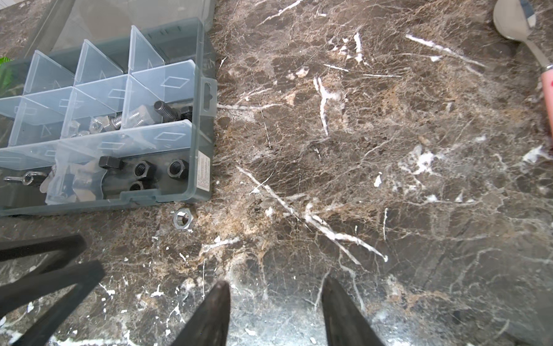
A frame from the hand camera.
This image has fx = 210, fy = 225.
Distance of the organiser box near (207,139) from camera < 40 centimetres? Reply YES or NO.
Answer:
YES
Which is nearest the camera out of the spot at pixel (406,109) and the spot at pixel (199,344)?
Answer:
The spot at pixel (199,344)
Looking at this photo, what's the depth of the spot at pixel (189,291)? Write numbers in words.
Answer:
Twenty-two centimetres
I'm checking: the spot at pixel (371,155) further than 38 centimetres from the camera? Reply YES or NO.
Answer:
NO
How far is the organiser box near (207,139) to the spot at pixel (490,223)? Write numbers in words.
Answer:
Twenty-eight centimetres
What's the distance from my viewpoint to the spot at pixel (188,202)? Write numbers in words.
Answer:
Twenty-four centimetres
